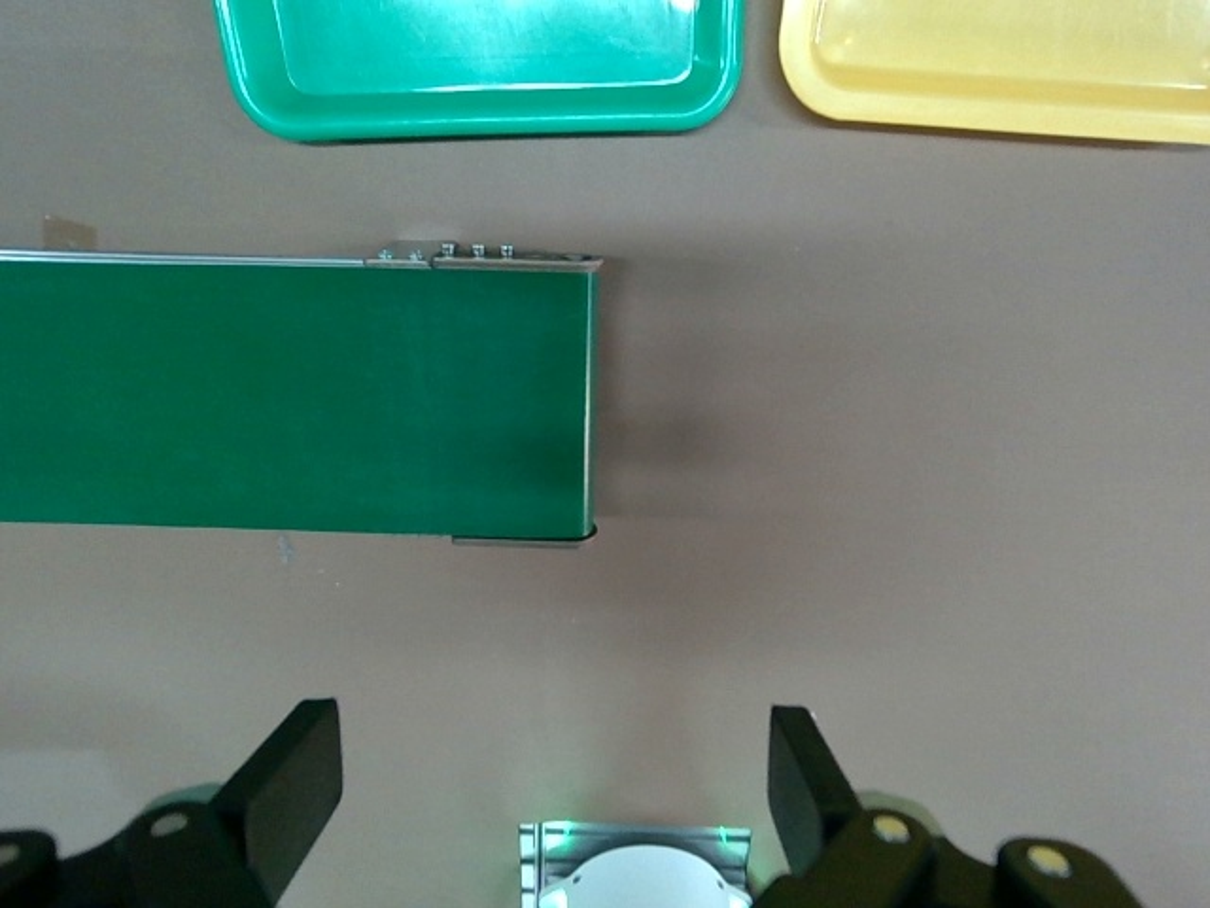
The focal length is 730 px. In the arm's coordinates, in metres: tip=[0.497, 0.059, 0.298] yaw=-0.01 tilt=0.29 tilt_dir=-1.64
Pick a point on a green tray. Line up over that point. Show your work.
Green tray: at (326, 70)
Spot straight below the gripper: (592, 391)
Error right in the picture ~ -0.139 m
Error up in the picture ~ 0.157 m
Picture right, in the arm's axes = (cos(yaw), sin(yaw)) = (cos(-0.01), sin(-0.01)) = (1.000, -0.010)
Picture up, in the arm's axes = (-sin(yaw), cos(yaw)) = (0.010, 1.000)
Move = error right * picture right + error up * picture up = -0.139 * (1.000, -0.010) + 0.157 * (0.010, 1.000) = (-0.137, 0.158) m
New position = tip + move = (0.497, 0.059) + (-0.137, 0.158) = (0.360, 0.217) m
Distance to move = sqrt((-0.137)**2 + 0.158**2) = 0.209 m
Lined up before moving (within 0.02 m)? 0.209 >= 0.02, so no
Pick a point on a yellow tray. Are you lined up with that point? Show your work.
Yellow tray: at (1052, 67)
Spot straight below the gripper: (592, 391)
Error right in the picture ~ 0.237 m
Error up in the picture ~ 0.156 m
Picture right, in the arm's axes = (cos(yaw), sin(yaw)) = (cos(-0.01), sin(-0.01)) = (1.000, -0.010)
Picture up, in the arm's axes = (-sin(yaw), cos(yaw)) = (0.010, 1.000)
Move = error right * picture right + error up * picture up = 0.237 * (1.000, -0.010) + 0.156 * (0.010, 1.000) = (0.239, 0.154) m
New position = tip + move = (0.497, 0.059) + (0.239, 0.154) = (0.736, 0.213) m
Distance to move = sqrt(0.239**2 + 0.154**2) = 0.284 m
Lined up (within 0.02 m)? 0.284 >= 0.02, so no
